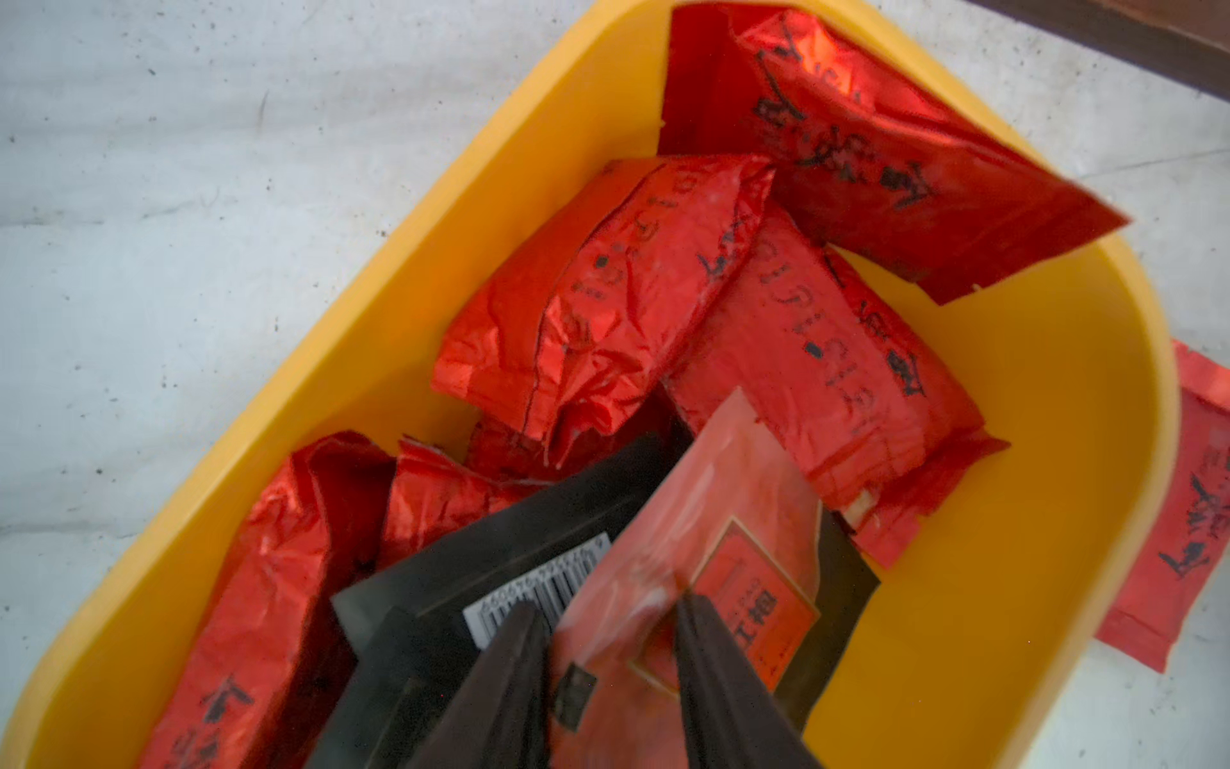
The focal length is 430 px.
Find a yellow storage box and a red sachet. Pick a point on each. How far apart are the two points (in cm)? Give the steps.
Yellow storage box: at (988, 607), depth ≈ 10.4 cm
Red sachet: at (899, 185), depth ≈ 10.7 cm
Offset in the image plane ≈ 9.8 cm
Depth offset = 10.7 - 10.4 = 0.3 cm
Total distance = √(offset in the image plane² + depth offset²) = √(9.8² + 0.3²) = 9.8 cm
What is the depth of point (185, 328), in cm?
14.4
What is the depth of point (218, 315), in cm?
14.5
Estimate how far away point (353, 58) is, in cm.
15.4
